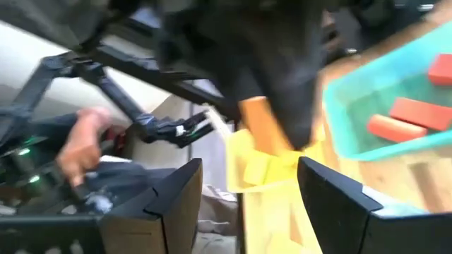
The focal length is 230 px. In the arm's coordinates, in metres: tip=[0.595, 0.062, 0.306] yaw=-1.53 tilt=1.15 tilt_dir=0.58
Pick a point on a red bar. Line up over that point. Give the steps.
Red bar: pixel (427, 115)
Going straight down, the gripper lands at: (422, 226)
Offset right in the image ≈ 0.056 m
Offset up in the image ≈ 0.126 m
Image right, in the arm's axes = (cos(yaw), sin(yaw)) = (cos(-1.53), sin(-1.53)) = (0.041, -0.999)
Image up, in the arm's axes = (-sin(yaw), cos(yaw)) = (0.999, 0.041)
Move = offset right · image right + offset up · image up = 0.056 · (0.041, -0.999) + 0.126 · (0.999, 0.041) = (0.128, -0.051) m
New position = tip + move = (0.595, 0.062) + (0.128, -0.051) = (0.723, 0.011) m
Length of the move = √(0.128² + (-0.051)²) = 0.138 m
Lined up already (within 0.02 m)? 0.138 ≥ 0.02, so no
